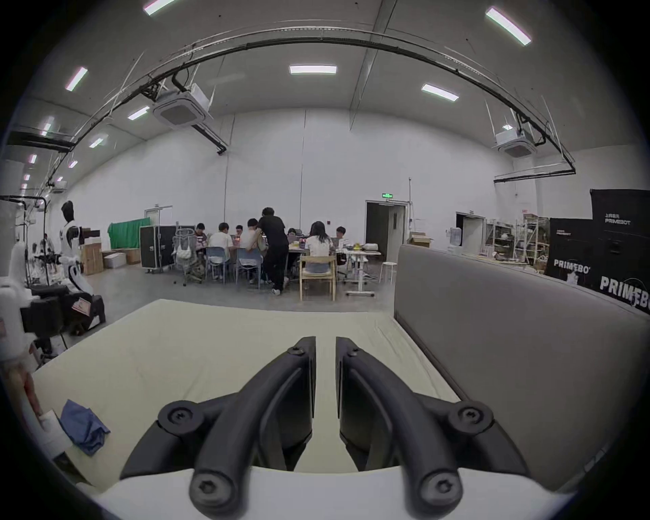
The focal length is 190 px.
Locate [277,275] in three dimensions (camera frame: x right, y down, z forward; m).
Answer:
(-0.785, 0.250, 3.145)

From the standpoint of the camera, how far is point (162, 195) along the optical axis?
5375mm

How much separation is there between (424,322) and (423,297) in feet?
0.43

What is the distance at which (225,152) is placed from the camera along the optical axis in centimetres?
534.9

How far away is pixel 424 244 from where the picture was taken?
18.254 feet

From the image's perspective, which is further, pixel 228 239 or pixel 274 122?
pixel 274 122

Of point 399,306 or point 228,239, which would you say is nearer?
point 399,306

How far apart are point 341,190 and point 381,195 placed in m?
1.30

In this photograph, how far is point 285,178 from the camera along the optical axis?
18.503 ft

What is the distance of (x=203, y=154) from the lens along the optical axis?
5290mm

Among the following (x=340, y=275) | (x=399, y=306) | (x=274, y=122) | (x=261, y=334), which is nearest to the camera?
(x=261, y=334)

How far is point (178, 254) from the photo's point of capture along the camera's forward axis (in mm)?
2996

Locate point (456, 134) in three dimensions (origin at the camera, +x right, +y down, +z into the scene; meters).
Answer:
(5.428, -5.190, 5.569)

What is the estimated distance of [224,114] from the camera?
5.00 m

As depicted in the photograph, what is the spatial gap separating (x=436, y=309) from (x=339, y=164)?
19.351 feet

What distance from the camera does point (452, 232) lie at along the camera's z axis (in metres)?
3.98

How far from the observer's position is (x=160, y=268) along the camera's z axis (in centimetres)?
394.0

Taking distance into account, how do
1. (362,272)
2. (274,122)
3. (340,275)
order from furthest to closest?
(274,122) → (340,275) → (362,272)

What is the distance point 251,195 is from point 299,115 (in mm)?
3217

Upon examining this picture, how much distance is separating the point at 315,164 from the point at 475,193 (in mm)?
6485

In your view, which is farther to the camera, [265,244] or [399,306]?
[265,244]

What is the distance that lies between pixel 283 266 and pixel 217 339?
2.31 m

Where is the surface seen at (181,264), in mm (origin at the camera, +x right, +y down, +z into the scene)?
(-2833, 89, 3138)
